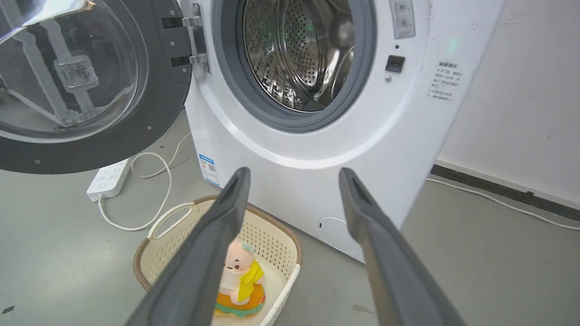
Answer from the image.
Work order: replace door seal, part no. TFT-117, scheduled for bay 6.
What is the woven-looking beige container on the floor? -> Basket
Need the closer of the drum at (x=295, y=49) and the door at (x=168, y=113) to the camera. -> The door.
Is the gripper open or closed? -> It is open.
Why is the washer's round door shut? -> The washer's round door isn't shut; it is swung open.
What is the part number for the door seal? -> The door seal's part number is TFT-117.
Out of the machine at (x=290, y=180) and point (x=468, y=187), which is closer in? -> The machine at (x=290, y=180).
